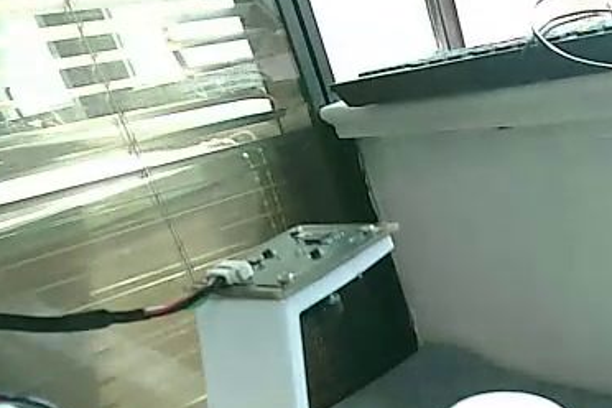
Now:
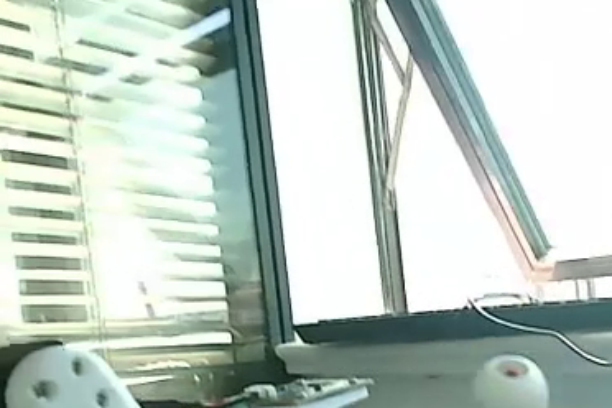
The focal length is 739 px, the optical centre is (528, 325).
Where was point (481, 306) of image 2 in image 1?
[549, 39]
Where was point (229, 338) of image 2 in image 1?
[268, 105]
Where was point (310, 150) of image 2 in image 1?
out of view
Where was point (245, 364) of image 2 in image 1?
[293, 133]
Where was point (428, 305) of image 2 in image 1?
[485, 21]
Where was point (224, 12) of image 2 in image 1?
out of view
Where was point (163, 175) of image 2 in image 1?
out of view
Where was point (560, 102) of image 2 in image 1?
out of view
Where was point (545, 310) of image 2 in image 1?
out of view
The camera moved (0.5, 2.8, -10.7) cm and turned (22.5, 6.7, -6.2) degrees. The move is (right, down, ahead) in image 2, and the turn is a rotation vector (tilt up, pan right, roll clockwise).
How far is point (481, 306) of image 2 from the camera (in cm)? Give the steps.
Same point in image 1: (549, 39)
Lens distortion: small
Without the rotation = (549, 39) rotated by (-22.5, -6.7, 6.2) degrees = (477, 341)
Disparity in y = 341 - 306 = 35 px
Pixels from centre = 341 - 325 = 16 px
Depth = (focal length · move down - pixels from centre · move ahead) / disparity = (739 · 2.8 - 16 · (-10.7)) / 35 = (2069.2 - (-171.2)) / 35 = 2240.4 / 35 = 64.0 cm
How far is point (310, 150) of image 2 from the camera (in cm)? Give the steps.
Same point in image 1: out of view, so can't triangulate
Estimated depth ≈ 91.1 cm
